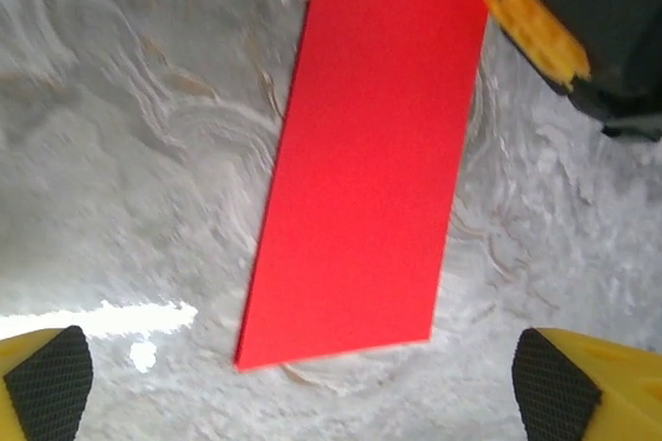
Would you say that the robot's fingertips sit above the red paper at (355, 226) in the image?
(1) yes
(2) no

(2) no

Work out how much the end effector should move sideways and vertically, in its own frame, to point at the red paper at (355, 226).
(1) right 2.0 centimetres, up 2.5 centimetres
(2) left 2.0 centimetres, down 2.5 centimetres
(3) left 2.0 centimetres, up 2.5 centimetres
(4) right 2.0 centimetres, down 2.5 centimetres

(4) right 2.0 centimetres, down 2.5 centimetres

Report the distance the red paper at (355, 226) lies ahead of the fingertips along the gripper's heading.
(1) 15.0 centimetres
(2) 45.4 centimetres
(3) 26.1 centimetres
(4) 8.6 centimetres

(4) 8.6 centimetres

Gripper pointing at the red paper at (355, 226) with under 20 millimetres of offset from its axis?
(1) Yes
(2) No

(2) No

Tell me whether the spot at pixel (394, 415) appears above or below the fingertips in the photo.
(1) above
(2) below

(2) below

